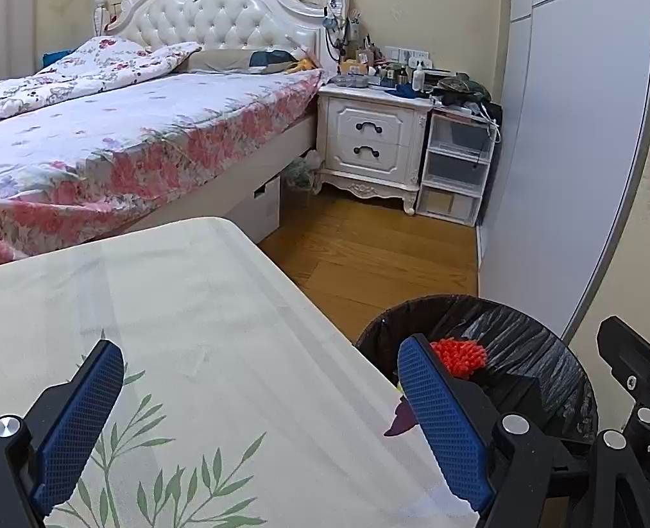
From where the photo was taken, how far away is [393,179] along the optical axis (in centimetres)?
187.8

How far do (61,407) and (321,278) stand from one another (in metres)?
1.380

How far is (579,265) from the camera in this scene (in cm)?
55.9

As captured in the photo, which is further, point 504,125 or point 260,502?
point 504,125

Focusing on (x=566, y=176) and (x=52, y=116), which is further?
(x=52, y=116)

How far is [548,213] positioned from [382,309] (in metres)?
0.680

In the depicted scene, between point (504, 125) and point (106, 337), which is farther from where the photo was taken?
point (504, 125)

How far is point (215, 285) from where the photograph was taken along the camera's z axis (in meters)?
0.332

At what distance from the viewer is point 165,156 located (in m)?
0.877

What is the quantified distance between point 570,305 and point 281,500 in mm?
571

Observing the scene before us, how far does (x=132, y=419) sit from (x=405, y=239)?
161.3 cm

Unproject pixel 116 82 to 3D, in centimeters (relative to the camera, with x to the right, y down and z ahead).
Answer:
(-89.2, -79.9, 141.5)

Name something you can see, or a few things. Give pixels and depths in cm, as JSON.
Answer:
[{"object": "bed", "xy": [101, 143], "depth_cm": 71.9}, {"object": "white nightstand", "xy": [373, 140], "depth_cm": 179.8}, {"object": "bin", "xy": [530, 342], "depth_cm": 42.2}]

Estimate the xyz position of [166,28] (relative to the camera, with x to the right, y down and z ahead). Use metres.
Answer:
(-0.983, -1.540, 2.079)

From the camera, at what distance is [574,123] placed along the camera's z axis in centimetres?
65.3

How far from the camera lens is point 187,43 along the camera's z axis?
188.3 cm

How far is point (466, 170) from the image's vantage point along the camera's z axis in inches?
70.48

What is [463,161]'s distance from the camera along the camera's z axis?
69.79 inches
